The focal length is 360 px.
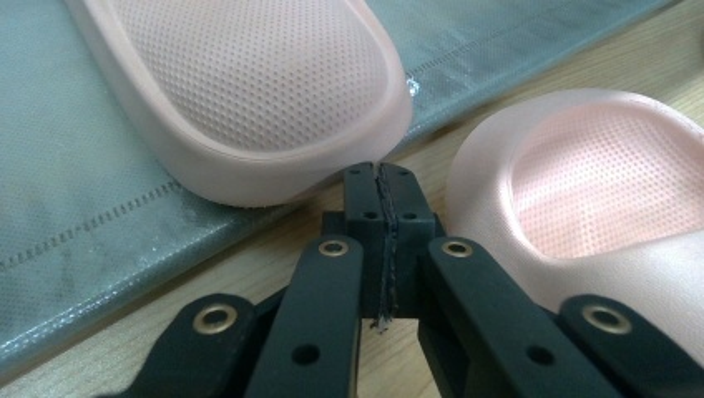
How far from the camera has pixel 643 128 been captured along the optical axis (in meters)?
0.116

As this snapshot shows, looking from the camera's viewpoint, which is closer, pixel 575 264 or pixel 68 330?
pixel 575 264

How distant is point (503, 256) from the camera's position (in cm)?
9.3

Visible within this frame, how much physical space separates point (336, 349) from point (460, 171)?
0.251 ft

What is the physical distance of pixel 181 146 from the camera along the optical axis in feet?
0.317

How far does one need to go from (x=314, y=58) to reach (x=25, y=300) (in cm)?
10.7

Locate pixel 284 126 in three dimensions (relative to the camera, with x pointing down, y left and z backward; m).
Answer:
(-0.020, 0.019, -0.100)

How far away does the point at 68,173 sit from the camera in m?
0.117

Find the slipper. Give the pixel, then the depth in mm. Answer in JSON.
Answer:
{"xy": [249, 92], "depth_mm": 101}

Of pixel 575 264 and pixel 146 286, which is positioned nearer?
pixel 575 264

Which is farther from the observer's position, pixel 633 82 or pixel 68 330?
pixel 633 82

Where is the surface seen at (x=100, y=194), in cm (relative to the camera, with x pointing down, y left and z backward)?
(-0.1, 8.1, -11.6)

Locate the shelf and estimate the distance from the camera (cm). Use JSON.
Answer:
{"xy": [75, 224], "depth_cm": 11.0}

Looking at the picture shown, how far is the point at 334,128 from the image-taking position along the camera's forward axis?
103 millimetres

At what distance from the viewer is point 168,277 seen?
0.360 feet

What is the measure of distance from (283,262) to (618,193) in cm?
11.0

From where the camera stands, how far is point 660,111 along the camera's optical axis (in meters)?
0.114

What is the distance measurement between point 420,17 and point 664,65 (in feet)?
0.427

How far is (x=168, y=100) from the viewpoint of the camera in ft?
0.320
